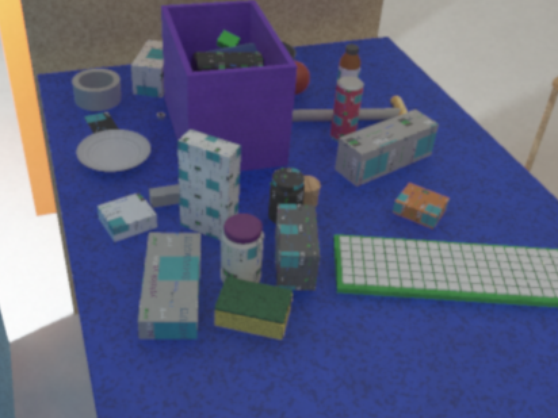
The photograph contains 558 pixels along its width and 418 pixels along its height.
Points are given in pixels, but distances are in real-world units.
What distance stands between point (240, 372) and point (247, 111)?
503 mm

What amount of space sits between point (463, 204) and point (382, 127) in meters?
0.216

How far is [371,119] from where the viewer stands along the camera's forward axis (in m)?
1.532

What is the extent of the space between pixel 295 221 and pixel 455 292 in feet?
0.918

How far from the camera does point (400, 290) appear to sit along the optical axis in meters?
1.122

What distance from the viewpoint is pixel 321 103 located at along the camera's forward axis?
5.195ft

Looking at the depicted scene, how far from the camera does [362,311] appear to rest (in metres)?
1.099

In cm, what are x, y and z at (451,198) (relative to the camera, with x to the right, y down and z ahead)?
(33.0, -2.1, 134.2)

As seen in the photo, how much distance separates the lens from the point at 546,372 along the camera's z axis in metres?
1.033

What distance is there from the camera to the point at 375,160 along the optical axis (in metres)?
1.339

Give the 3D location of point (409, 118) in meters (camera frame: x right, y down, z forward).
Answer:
(0.264, -0.183, 1.411)

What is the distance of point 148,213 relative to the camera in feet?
3.937

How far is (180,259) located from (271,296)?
0.533ft

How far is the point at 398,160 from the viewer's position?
1387 millimetres

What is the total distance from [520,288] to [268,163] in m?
0.520

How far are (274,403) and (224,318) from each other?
152 mm

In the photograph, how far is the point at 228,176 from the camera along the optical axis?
110.9cm

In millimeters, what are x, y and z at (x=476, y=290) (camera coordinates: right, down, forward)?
(316, 130, 1130)
